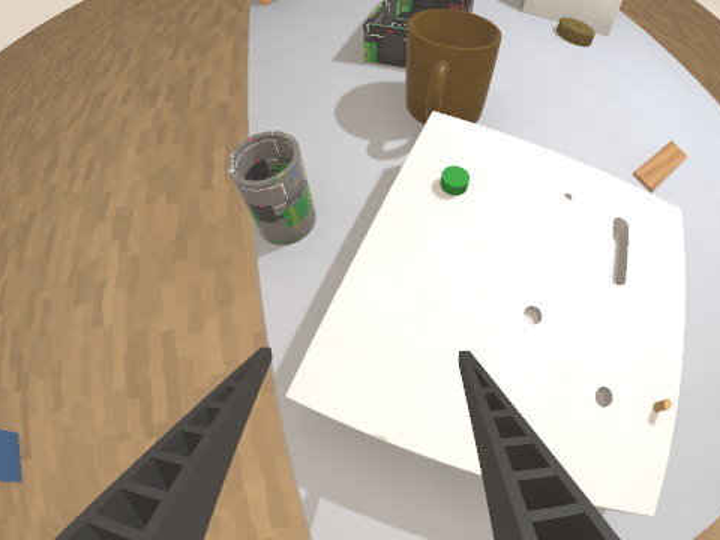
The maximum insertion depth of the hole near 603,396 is 0.8 centimeters.
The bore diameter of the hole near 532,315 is 1.0 centimeters.
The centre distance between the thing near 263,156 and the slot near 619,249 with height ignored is 22.3 centimeters.
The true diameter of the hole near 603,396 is 1.1 centimeters.
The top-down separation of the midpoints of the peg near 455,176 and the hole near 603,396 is 14.7 centimeters.
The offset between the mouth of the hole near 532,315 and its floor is 0.5 centimeters.
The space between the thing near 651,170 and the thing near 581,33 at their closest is 18.7 centimeters.
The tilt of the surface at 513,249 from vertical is 90°.
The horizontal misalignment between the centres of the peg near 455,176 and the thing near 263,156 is 11.4 centimeters.
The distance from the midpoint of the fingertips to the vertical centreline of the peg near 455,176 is 12.3 centimeters.
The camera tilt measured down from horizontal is 63°.
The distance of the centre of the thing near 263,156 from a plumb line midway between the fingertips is 13.9 centimeters.
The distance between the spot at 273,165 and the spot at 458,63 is 15.4 centimeters.
